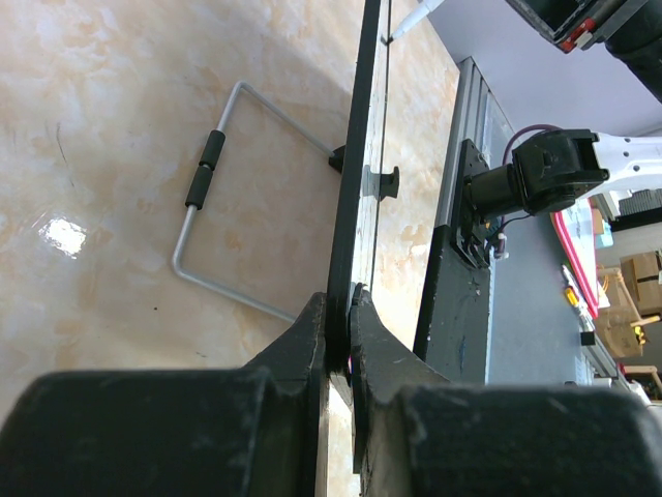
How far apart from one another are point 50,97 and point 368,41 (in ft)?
0.54

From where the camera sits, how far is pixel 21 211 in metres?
0.18

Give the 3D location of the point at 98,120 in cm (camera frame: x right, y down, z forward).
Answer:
(-12.5, -6.8, 21.1)

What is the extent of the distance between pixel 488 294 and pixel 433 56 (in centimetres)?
34.9

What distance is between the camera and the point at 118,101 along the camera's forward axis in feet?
0.72

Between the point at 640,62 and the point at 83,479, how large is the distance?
1.213 feet

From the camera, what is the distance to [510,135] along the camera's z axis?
0.77 meters

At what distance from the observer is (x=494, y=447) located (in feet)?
0.10

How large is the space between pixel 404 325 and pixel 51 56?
12.65 inches

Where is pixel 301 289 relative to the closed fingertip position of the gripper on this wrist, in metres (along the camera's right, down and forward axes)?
(-0.026, 0.010, 0.143)

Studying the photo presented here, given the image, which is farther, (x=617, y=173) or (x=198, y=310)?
(x=617, y=173)

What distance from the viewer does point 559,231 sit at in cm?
77.6

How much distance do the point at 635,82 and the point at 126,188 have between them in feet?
2.72

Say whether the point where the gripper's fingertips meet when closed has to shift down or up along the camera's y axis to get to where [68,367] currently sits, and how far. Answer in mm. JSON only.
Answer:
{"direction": "down", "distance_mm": 33}

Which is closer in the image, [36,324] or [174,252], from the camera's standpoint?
[36,324]

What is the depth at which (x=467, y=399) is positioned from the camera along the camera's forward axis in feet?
0.11

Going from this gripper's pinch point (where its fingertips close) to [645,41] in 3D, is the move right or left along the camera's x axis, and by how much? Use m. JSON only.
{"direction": "right", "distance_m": 0.203}

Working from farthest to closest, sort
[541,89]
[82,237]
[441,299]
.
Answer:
[541,89] > [441,299] > [82,237]

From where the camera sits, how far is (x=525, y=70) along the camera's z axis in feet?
2.32

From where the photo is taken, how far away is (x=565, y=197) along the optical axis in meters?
0.44

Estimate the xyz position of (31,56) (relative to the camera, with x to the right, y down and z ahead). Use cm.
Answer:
(-14.8, -9.3, 19.4)

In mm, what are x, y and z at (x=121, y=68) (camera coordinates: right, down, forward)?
(-122, -102, 227)

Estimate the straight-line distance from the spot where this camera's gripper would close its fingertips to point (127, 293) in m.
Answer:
0.12

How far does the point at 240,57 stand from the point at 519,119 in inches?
26.48

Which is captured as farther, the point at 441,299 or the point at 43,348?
the point at 441,299

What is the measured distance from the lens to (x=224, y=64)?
0.28m

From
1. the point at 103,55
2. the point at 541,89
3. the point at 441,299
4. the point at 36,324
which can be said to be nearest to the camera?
the point at 36,324
